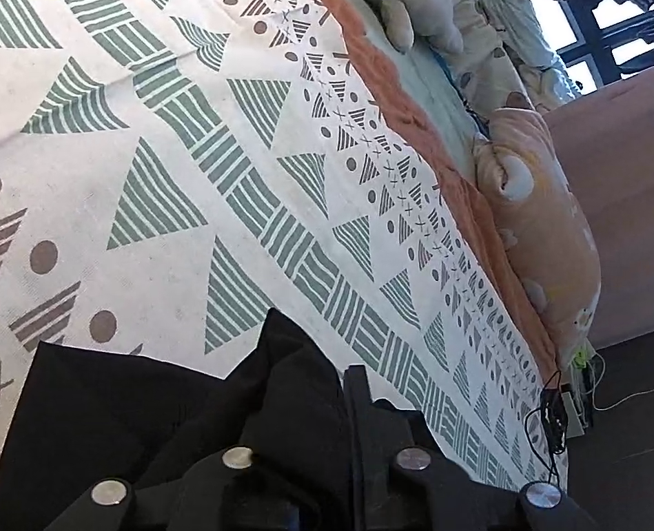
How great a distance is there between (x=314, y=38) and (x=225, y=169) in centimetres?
27.3

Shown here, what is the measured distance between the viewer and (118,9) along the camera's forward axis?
0.252 m

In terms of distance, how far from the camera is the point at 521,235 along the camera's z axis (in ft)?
2.881

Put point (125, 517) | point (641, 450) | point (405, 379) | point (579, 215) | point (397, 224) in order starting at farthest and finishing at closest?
point (641, 450) → point (579, 215) → point (397, 224) → point (405, 379) → point (125, 517)

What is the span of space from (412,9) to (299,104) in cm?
65.7

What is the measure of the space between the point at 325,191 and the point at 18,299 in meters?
0.288

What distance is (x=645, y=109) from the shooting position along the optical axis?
3.479ft

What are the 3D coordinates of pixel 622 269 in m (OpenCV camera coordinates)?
(1.236, 0.014, 1.459)

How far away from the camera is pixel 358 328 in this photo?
1.205 feet

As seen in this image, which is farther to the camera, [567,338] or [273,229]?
[567,338]

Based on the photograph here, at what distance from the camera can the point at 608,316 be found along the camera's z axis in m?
1.644

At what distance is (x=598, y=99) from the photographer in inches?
44.11

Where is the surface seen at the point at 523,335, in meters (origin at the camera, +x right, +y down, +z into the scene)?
(0.400, 0.140, 0.789)

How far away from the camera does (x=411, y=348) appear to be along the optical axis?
1.370ft

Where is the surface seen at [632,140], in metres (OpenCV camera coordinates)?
(1.057, -0.434, 1.141)

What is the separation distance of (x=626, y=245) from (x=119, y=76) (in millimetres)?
1765

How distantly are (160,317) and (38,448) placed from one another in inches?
3.97

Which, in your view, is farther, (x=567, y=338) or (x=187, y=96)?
(x=567, y=338)

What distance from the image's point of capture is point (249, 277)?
0.282m

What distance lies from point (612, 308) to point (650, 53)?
1.293m

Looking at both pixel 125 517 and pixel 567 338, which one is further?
pixel 567 338

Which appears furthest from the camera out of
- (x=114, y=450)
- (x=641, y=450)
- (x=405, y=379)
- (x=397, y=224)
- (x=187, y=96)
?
(x=641, y=450)

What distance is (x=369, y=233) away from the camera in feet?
1.442
